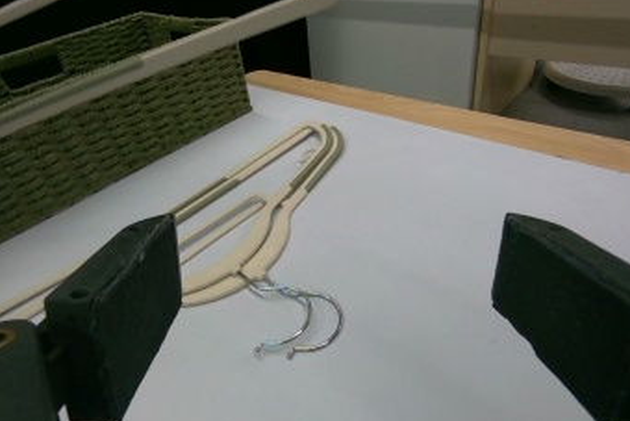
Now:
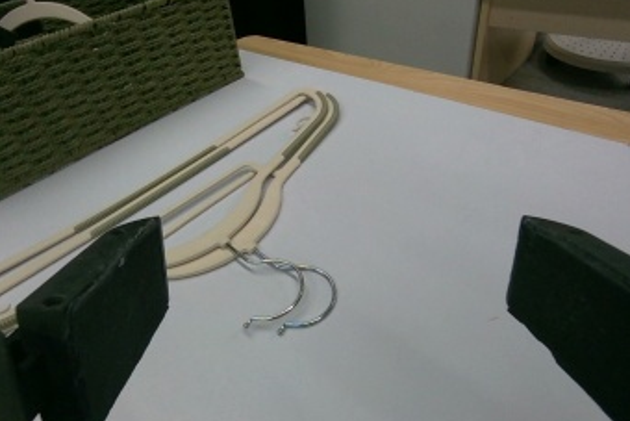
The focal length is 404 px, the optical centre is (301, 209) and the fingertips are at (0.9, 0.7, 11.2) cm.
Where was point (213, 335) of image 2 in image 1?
[225, 359]
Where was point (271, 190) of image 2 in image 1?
[279, 219]
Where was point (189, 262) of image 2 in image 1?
[202, 290]
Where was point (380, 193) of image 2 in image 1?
[384, 221]
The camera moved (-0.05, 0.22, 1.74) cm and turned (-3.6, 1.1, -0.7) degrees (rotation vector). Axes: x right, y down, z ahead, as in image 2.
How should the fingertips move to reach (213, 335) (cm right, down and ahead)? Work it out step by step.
Same point in image 1: (225, 359)
Lens distortion: small
With the camera's turn undone = (225, 359) rotated by (3.6, -1.1, 0.7) degrees = (217, 330)
Shift in y = 330 - 335 = -5 px, too small to triangulate
Depth: about 24.6 cm
Right of the camera = (x - centre x) * depth / focal length = (213 - 301) * 24.6 / 404 = -5.4 cm
Down from the camera = (y - centre y) * depth / focal length = (335 - 209) * 24.6 / 404 = 7.7 cm
From the fingertips = (right, down, depth) - fingertips = (-5.4, 7.7, 24.6) - (0.9, 0.7, 11.2) = (-6.3, 7.0, 13.4) cm
Is that point where the fingertips would close? no
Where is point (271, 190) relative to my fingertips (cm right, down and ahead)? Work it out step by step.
Same point in image 1: (279, 219)
Lens distortion: small
With the camera's turn undone = (279, 219) rotated by (3.6, -1.1, 0.7) degrees = (271, 193)
Shift in y = 193 - 190 = 3 px, too small to triangulate
Depth: about 34.2 cm
Right of the camera = (x - centre x) * depth / focal length = (271 - 301) * 34.2 / 404 = -2.5 cm
Down from the camera = (y - centre y) * depth / focal length = (190 - 209) * 34.2 / 404 = -1.6 cm
From the fingertips = (right, down, depth) - fingertips = (-2.5, -1.6, 34.2) - (0.9, 0.7, 11.2) = (-3.4, -2.3, 23.0) cm
Is that point where the fingertips would close? no
